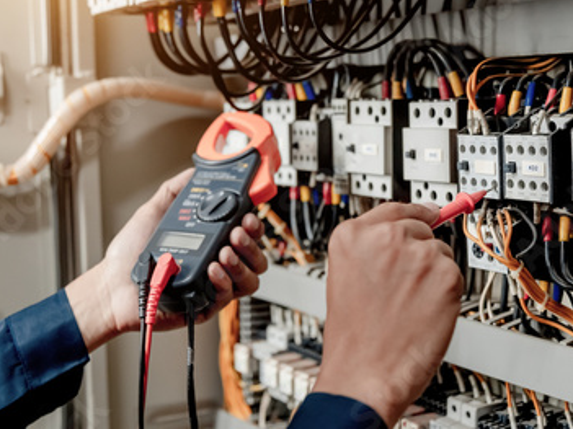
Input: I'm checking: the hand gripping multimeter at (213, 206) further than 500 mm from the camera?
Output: Yes.
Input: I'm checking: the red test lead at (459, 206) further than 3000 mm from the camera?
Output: No.
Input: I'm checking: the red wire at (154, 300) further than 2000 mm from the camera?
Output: No.
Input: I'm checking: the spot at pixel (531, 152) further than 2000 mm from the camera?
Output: No.
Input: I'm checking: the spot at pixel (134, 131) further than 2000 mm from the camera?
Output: No.
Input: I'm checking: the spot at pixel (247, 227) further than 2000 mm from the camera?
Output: No.
